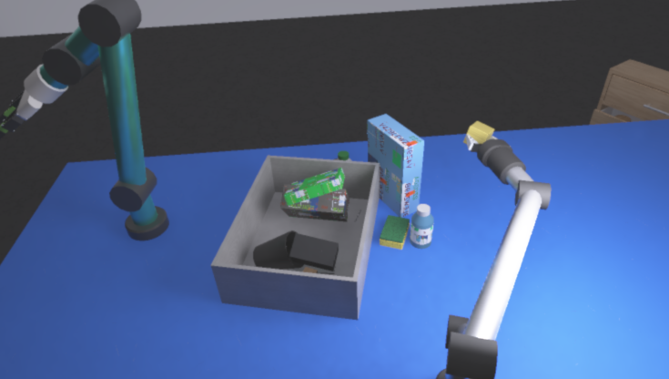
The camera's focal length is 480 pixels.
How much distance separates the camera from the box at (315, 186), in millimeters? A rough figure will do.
Somewhere near 1117 mm.
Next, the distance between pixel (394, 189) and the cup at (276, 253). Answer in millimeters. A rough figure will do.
Just about 356 mm.
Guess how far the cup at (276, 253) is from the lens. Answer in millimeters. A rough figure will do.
1040 mm, roughly.
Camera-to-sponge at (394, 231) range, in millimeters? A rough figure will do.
It's about 1156 mm away.
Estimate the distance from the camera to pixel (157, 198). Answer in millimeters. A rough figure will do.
1346 mm from the camera.
